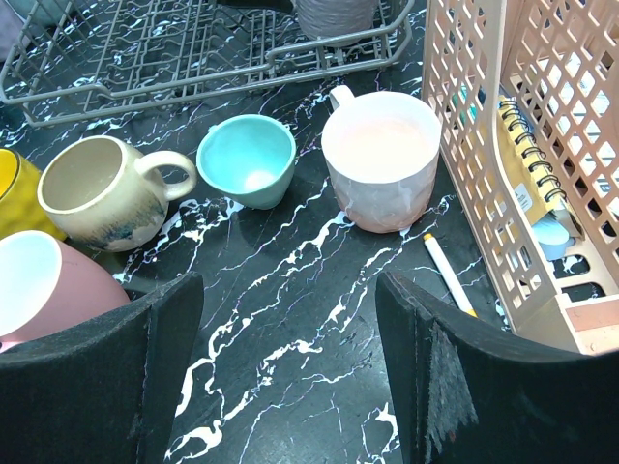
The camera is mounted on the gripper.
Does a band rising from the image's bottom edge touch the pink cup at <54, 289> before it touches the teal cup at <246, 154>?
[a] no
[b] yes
b
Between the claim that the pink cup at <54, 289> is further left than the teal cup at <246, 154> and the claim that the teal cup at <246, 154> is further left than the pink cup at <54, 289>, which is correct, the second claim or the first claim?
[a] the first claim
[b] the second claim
a
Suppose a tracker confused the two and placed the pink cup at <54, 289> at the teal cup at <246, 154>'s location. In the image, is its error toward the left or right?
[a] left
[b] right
b
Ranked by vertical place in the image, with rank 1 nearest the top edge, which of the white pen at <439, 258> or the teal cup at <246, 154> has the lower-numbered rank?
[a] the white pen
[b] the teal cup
b
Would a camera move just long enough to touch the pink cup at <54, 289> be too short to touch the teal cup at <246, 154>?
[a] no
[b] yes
b
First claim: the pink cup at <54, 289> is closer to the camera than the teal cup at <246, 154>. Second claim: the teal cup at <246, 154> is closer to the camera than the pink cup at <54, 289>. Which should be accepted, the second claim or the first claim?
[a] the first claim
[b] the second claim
a
